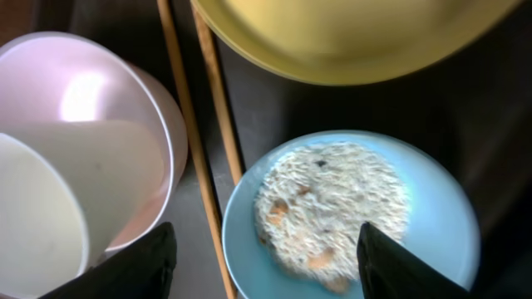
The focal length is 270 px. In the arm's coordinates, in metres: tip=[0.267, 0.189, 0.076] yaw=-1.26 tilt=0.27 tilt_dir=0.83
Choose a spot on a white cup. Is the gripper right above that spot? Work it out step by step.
White cup: pixel (81, 169)
Spot straight below the gripper: (280, 180)
Gap right in the image ≈ -0.076 m
Gap up in the image ≈ 0.022 m
Image right, in the arm's axes = (cos(yaw), sin(yaw)) = (cos(-1.26), sin(-1.26)) = (0.306, -0.952)
Image up, in the arm's axes = (-sin(yaw), cos(yaw)) = (0.952, 0.306)
Move = gap right × image right + gap up × image up = -0.076 × (0.306, -0.952) + 0.022 × (0.952, 0.306) = (-0.002, 0.079) m
New position = tip + move = (0.267, 0.189) + (-0.002, 0.079) = (0.265, 0.268) m
Length of the move = √((-0.002)² + 0.079²) = 0.079 m
Lined up (within 0.02 m)? 0.079 ≥ 0.02, so no
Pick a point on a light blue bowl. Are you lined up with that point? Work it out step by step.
Light blue bowl: pixel (442, 237)
Spot straight below the gripper: (280, 180)
Gap right in the image ≈ 0.089 m
Gap up in the image ≈ -0.021 m
Image right, in the arm's axes = (cos(yaw), sin(yaw)) = (cos(-1.26), sin(-1.26)) = (0.306, -0.952)
Image up, in the arm's axes = (-sin(yaw), cos(yaw)) = (0.952, 0.306)
Move = gap right × image right + gap up × image up = 0.089 × (0.306, -0.952) + (-0.021) × (0.952, 0.306) = (0.007, -0.091) m
New position = tip + move = (0.267, 0.189) + (0.007, -0.091) = (0.274, 0.098) m
Length of the move = √(0.007² + (-0.091)²) = 0.091 m
Lined up (within 0.02 m)? 0.091 ≥ 0.02, so no
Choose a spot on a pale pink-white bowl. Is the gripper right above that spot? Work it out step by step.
Pale pink-white bowl: pixel (69, 82)
Spot straight below the gripper: (280, 180)
Gap right in the image ≈ -0.134 m
Gap up in the image ≈ 0.060 m
Image right, in the arm's axes = (cos(yaw), sin(yaw)) = (cos(-1.26), sin(-1.26)) = (0.306, -0.952)
Image up, in the arm's axes = (-sin(yaw), cos(yaw)) = (0.952, 0.306)
Move = gap right × image right + gap up × image up = -0.134 × (0.306, -0.952) + 0.060 × (0.952, 0.306) = (0.016, 0.146) m
New position = tip + move = (0.267, 0.189) + (0.016, 0.146) = (0.283, 0.335) m
Length of the move = √(0.016² + 0.146²) = 0.147 m
Lined up (within 0.02 m)? 0.147 ≥ 0.02, so no
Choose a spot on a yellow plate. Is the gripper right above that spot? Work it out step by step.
Yellow plate: pixel (324, 41)
Spot straight below the gripper: (280, 180)
Gap right in the image ≈ 0.024 m
Gap up in the image ≈ 0.082 m
Image right, in the arm's axes = (cos(yaw), sin(yaw)) = (cos(-1.26), sin(-1.26)) = (0.306, -0.952)
Image up, in the arm's axes = (-sin(yaw), cos(yaw)) = (0.952, 0.306)
Move = gap right × image right + gap up × image up = 0.024 × (0.306, -0.952) + 0.082 × (0.952, 0.306) = (0.085, 0.002) m
New position = tip + move = (0.267, 0.189) + (0.085, 0.002) = (0.352, 0.191) m
Length of the move = √(0.085² + 0.002²) = 0.085 m
Lined up (within 0.02 m)? 0.085 ≥ 0.02, so no
